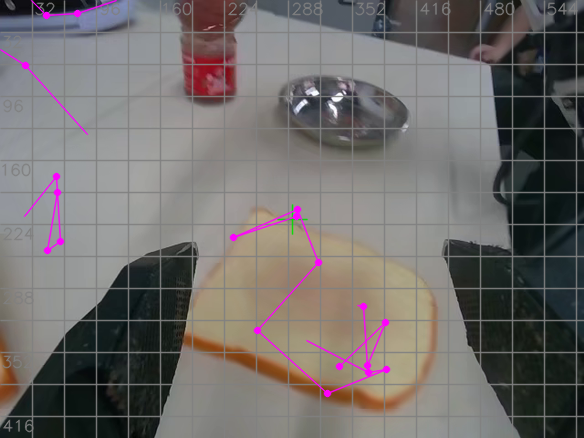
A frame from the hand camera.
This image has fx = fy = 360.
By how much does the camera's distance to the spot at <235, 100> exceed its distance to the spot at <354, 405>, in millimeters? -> 219 mm
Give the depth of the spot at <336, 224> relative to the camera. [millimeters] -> 272 mm
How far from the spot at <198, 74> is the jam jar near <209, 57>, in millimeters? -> 21 mm
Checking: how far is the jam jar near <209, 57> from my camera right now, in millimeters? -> 352 mm
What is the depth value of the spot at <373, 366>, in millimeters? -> 183 mm
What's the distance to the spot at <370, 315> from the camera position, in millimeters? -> 206 mm
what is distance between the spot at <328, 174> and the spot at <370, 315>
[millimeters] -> 150 mm
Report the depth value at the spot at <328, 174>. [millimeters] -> 321 mm
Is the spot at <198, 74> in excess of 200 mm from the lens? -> Yes
